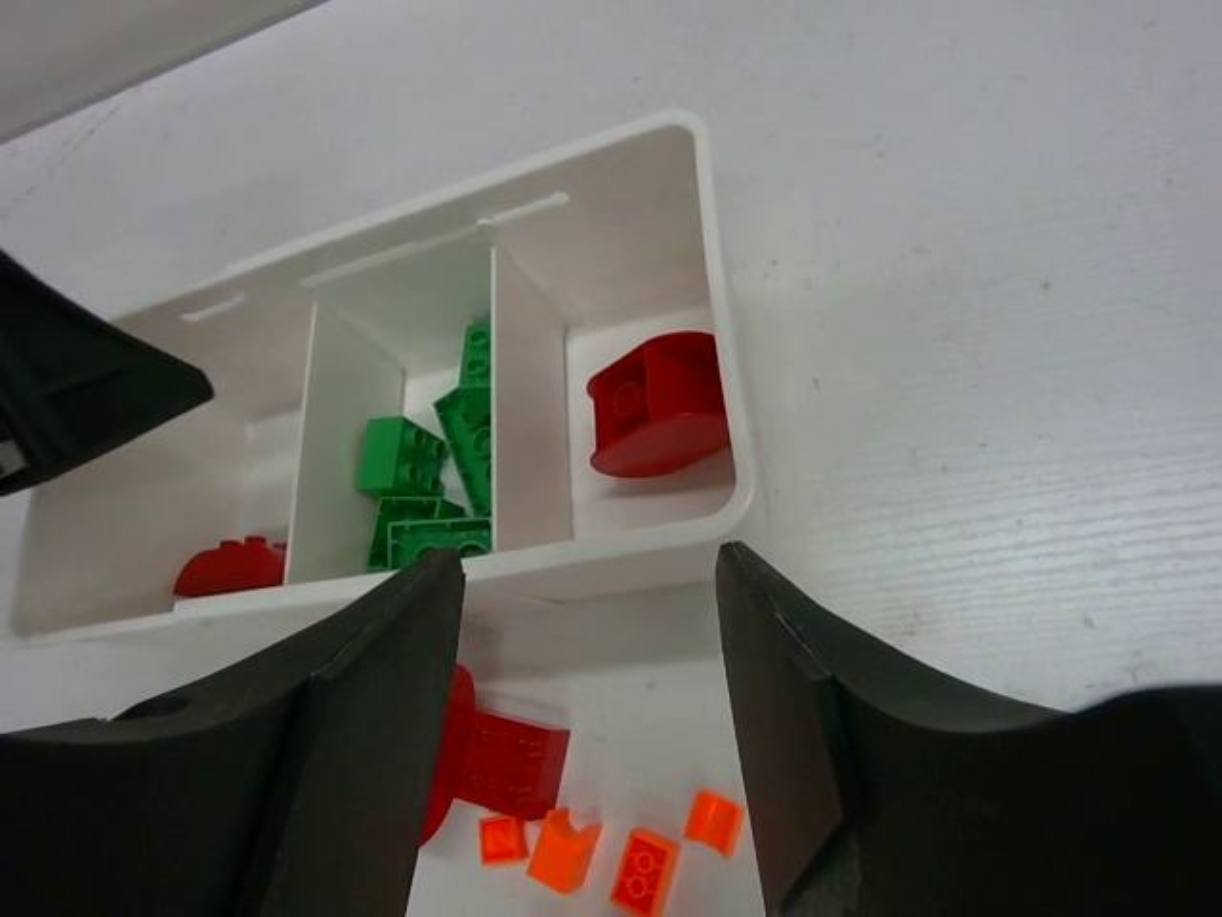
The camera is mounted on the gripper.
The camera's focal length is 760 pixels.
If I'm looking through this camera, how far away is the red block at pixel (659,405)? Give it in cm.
Approximately 24.9cm
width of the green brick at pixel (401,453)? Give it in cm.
Approximately 3.5cm
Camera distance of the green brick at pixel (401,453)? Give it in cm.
Approximately 31.1cm
